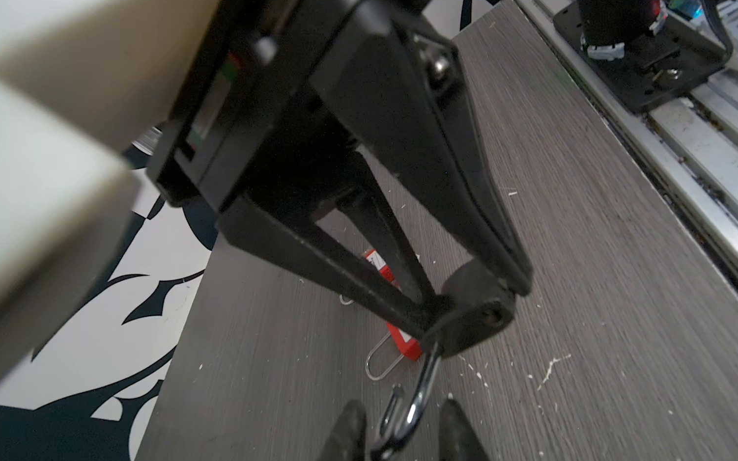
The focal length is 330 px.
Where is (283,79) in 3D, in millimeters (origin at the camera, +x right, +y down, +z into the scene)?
(-18, -31, 75)

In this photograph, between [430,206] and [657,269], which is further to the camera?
[657,269]

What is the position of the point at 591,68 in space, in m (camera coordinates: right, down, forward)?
(0.231, -0.157, 0.321)

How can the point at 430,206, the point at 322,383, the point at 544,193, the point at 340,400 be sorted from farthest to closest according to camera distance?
the point at 322,383
the point at 340,400
the point at 544,193
the point at 430,206

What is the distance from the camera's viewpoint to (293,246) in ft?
0.327

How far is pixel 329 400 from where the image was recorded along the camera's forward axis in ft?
1.094

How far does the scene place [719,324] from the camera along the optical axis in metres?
0.174

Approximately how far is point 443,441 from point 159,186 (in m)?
0.108

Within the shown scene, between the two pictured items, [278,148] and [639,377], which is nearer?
[278,148]

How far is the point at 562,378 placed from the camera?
213 millimetres

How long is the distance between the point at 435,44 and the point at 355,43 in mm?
38

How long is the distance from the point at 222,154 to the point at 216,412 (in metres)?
0.454

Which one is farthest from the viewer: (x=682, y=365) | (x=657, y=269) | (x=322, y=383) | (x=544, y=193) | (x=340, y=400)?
(x=322, y=383)

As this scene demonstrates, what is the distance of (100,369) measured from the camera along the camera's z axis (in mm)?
555

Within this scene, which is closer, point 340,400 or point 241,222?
point 241,222

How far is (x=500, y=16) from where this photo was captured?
0.487 meters

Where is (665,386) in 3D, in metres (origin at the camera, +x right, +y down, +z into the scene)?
(0.175, 0.086, 0.178)

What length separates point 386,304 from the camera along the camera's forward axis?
10.5 centimetres

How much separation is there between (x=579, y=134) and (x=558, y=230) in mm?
101

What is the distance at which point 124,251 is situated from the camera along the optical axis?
651 millimetres

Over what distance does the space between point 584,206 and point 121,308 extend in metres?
0.712

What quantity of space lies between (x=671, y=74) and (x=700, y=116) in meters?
0.042

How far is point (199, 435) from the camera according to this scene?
44.5 centimetres
